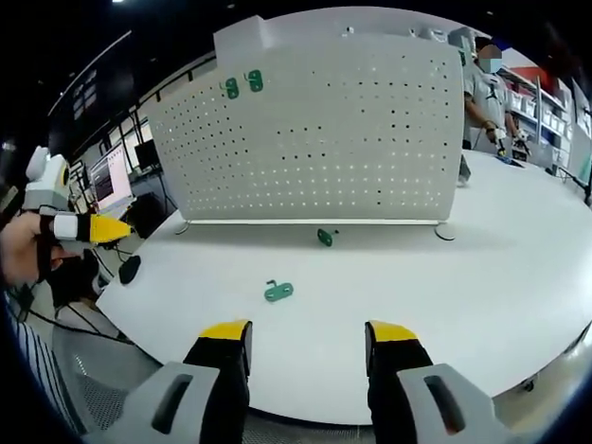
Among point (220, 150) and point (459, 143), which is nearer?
point (459, 143)

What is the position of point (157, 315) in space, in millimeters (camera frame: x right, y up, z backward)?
(-265, -173, -282)

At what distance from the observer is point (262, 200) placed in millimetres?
444

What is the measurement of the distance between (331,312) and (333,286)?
0.048 metres

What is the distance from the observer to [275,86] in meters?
0.295

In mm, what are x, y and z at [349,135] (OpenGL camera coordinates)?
(92, 151, -318)

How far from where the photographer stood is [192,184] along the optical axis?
471 millimetres

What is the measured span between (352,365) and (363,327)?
0.057 meters

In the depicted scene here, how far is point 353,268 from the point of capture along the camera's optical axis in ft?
1.032

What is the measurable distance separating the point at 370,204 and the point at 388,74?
0.843 ft

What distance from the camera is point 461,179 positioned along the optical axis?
473 mm

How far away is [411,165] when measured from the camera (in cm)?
31.3

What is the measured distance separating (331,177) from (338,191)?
0.033m

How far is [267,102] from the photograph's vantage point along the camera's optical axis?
12.44 inches

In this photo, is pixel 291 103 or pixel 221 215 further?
pixel 221 215

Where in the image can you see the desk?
[483,280]

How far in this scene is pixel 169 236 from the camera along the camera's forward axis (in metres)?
0.526

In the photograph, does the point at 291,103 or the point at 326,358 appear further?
the point at 291,103
